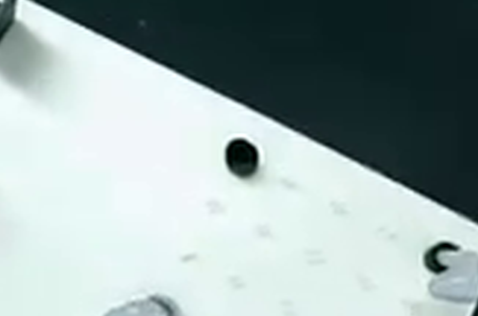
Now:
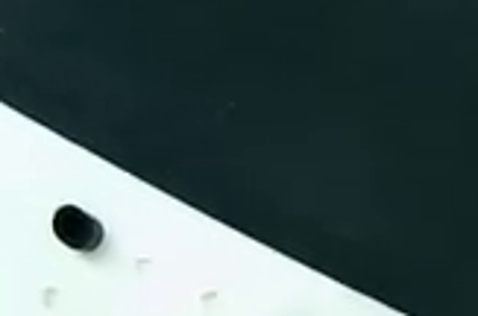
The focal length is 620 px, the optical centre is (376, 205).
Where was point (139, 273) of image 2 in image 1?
[285, 191]
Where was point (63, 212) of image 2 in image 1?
[233, 143]
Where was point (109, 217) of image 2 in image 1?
[263, 150]
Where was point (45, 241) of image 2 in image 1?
[213, 166]
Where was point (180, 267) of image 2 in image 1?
[315, 186]
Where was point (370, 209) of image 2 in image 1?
[446, 149]
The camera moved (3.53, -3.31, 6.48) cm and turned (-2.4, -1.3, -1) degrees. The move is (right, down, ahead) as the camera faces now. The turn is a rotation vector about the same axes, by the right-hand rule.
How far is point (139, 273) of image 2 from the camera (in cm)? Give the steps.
In image 1: (285, 191)
Lens distortion: too large to triangulate
Depth by eye ≈ 15.5 cm
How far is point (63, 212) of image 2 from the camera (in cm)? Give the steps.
In image 1: (233, 143)
Lens distortion: too large to triangulate
Depth by eye ≈ 14.1 cm
